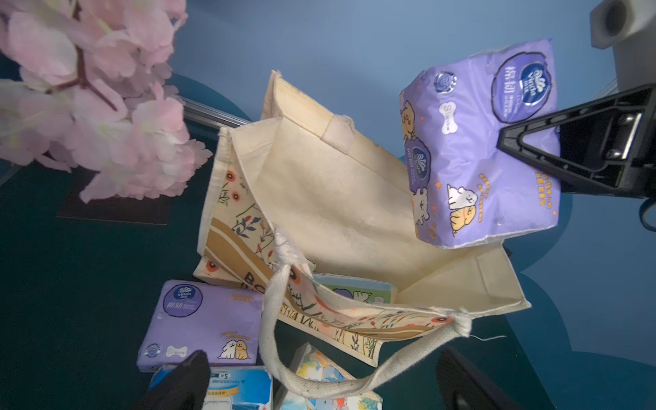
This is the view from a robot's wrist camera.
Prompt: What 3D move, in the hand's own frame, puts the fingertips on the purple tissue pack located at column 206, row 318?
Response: 15.1 centimetres to the left, 15.6 centimetres down, 14.0 centimetres forward

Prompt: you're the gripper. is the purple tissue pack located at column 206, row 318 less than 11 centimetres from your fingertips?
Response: No

